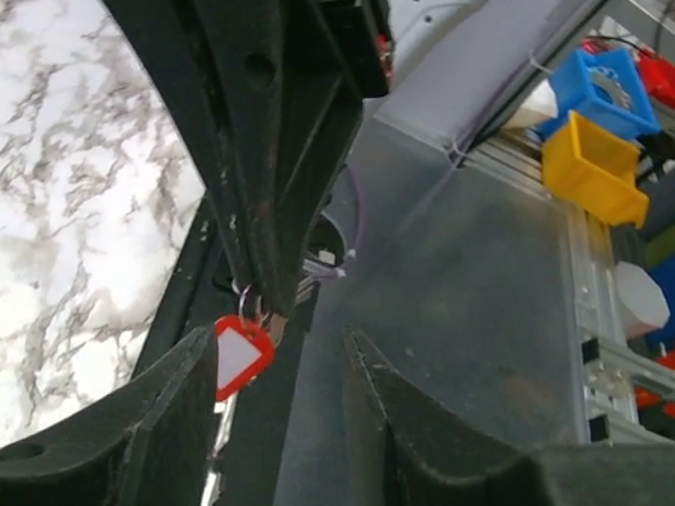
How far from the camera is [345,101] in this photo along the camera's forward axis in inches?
7.90

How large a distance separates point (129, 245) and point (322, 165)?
1.396 ft

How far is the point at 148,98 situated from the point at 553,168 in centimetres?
62.9

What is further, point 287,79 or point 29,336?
point 29,336

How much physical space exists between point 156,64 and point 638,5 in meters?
0.725

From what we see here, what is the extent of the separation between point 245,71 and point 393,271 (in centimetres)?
58.3

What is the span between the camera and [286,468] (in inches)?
20.96

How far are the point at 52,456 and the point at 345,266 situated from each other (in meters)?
0.622

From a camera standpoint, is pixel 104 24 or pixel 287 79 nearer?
pixel 287 79

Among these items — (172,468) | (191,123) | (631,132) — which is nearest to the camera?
(172,468)

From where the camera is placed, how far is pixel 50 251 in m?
0.535

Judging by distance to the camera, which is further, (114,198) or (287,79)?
(114,198)

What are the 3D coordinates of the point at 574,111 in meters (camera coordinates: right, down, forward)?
(0.381, -0.229, 0.977)

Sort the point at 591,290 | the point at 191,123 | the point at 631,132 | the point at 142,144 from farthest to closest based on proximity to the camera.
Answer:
the point at 631,132
the point at 591,290
the point at 142,144
the point at 191,123

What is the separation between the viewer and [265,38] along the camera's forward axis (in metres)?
0.143

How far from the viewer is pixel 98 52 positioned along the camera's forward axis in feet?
2.255

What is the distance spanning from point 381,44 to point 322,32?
0.027m

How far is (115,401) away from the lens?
0.312 ft

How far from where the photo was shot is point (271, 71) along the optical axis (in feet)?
0.499

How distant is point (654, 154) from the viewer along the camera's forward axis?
1665 millimetres

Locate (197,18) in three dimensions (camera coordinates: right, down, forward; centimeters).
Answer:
(-3.6, -5.9, 14.9)

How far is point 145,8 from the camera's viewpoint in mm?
143

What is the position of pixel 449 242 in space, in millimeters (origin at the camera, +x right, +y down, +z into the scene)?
(147, -14, 796)
